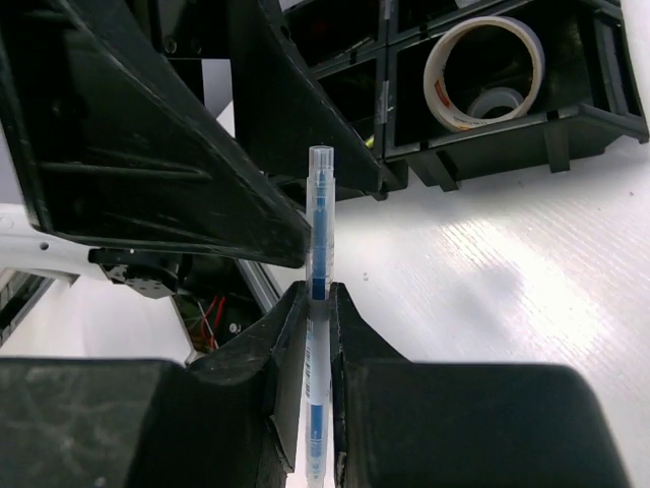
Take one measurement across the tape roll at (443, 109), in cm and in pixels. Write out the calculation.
True size ≈ 8.6 cm
Edges: (424, 85), (543, 56)
Size in pixels = sqrt((543 - 424)^2 + (85 - 56)^2) = 122 px
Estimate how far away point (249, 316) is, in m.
0.439
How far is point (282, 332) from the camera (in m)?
0.094
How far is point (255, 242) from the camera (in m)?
0.120
